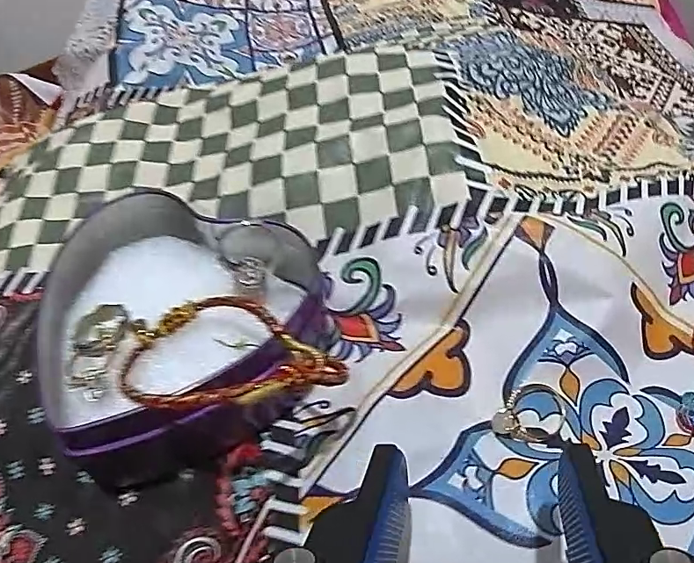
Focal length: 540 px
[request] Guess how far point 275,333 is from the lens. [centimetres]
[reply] about 14.6 centimetres
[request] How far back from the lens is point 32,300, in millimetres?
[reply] about 196 millimetres
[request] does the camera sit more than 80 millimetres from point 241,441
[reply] yes
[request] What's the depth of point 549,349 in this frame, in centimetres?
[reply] about 17.4 centimetres
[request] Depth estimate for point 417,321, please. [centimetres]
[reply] about 19.2 centimetres
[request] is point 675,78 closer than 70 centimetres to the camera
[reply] yes
